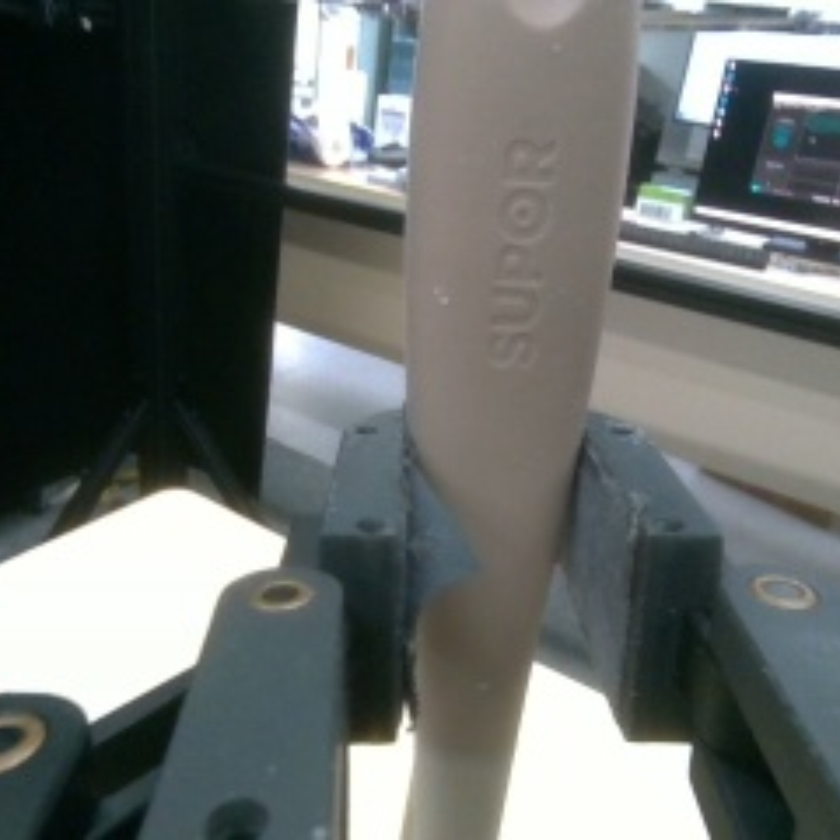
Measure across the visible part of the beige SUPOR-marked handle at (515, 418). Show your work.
True span ≈ 2.0 cm
Edges: (408, 412), (583, 423)
Span in pixels = √((583 − 408)² + (423 − 412)²) = 175 px
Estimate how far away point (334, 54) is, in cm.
197.1
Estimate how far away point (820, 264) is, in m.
1.494
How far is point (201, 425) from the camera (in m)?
1.579
